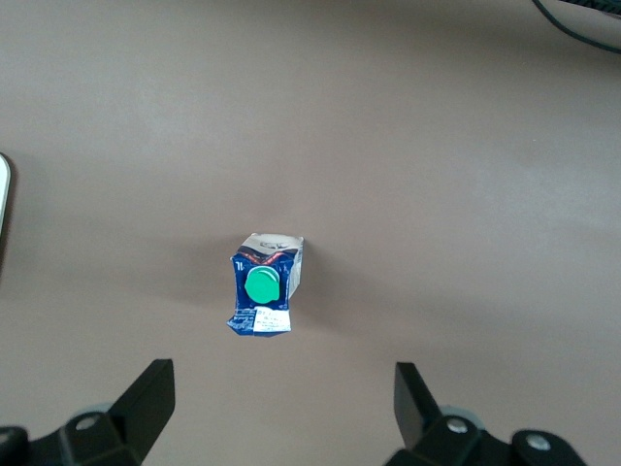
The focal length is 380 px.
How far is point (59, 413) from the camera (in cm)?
57.7
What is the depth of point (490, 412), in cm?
56.7
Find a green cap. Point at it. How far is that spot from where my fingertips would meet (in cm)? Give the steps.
Where the fingertips would meet: at (288, 371), depth ≈ 16.4 cm
Green cap: at (263, 285), depth ≈ 33.5 cm
Ahead = object depth − fingertip depth = 33.5 − 16.4 = 17.1 cm
Right of the fingertips ≈ -3.3 cm
Down from the fingertips ≈ -1.4 cm
Total distance = √(ahead² + right² + down²) = √(17.1² + (-3.3)² + (-1.4)²) = 17.5 cm
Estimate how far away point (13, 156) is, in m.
0.536
